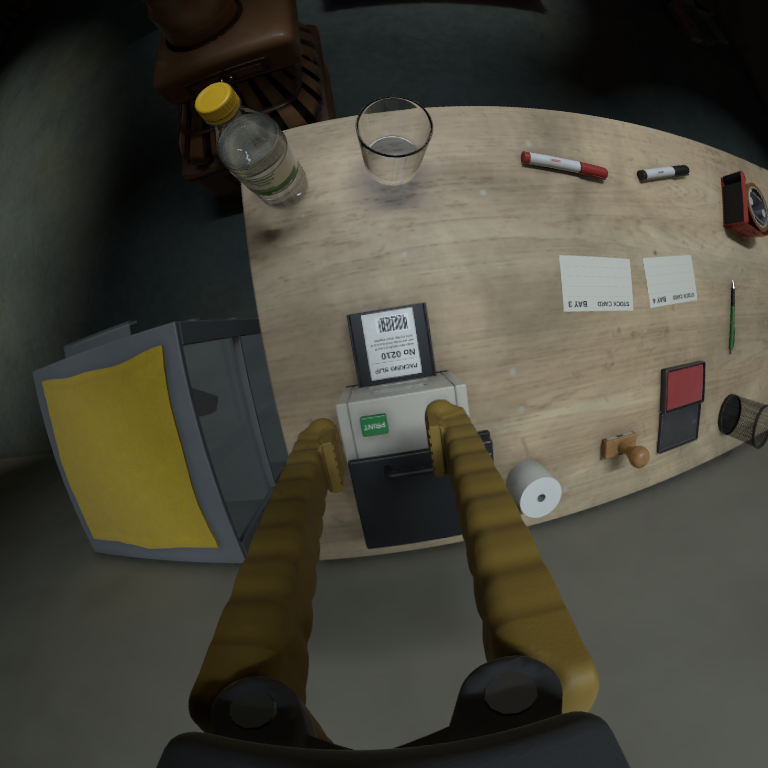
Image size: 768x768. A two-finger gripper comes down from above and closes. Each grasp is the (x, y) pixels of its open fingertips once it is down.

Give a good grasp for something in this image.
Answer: [[356, 158], [428, 163]]

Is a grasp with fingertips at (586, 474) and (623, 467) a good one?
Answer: No

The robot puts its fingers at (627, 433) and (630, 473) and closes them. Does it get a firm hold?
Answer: Yes

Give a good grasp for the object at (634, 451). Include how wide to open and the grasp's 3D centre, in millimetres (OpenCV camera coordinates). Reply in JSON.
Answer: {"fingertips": [[621, 458], [641, 443]], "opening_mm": 40, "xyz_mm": [351, 95, 404]}

